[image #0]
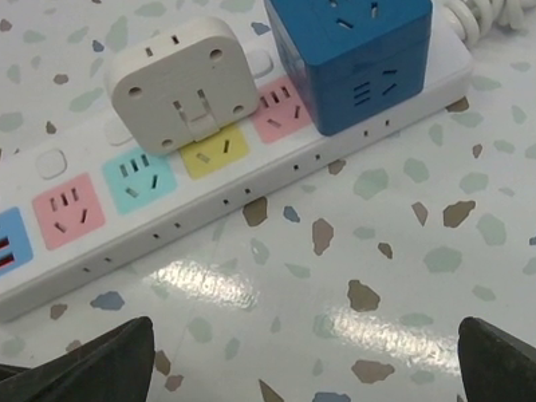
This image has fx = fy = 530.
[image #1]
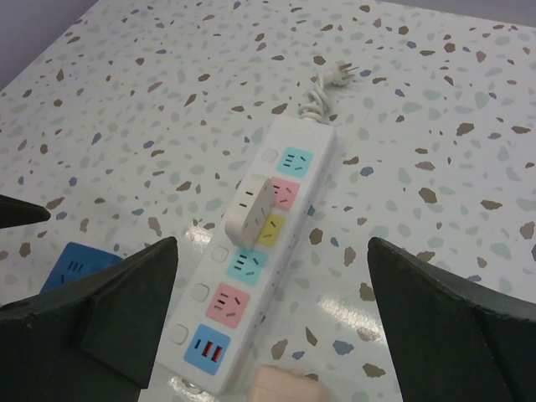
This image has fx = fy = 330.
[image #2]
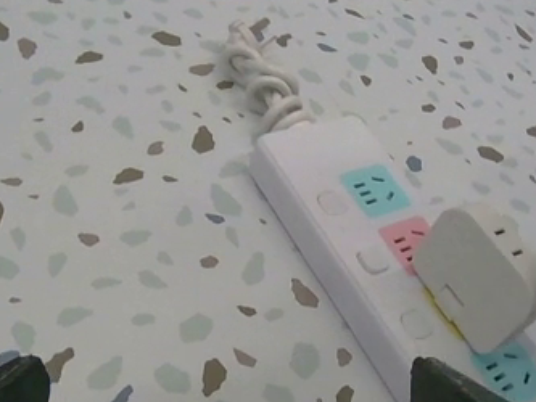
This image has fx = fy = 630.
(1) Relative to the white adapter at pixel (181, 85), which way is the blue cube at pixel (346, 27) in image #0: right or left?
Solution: Right.
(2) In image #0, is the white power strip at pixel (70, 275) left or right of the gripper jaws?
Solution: Left.
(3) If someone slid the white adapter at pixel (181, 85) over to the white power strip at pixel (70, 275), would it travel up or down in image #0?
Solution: Down.
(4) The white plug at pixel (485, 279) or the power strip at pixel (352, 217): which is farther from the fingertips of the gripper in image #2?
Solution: The power strip.
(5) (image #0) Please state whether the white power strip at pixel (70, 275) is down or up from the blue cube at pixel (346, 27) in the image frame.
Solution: Down.
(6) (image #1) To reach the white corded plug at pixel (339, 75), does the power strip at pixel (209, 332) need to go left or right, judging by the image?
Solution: Right.
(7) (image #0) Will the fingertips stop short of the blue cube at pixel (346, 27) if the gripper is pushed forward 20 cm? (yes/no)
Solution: No.
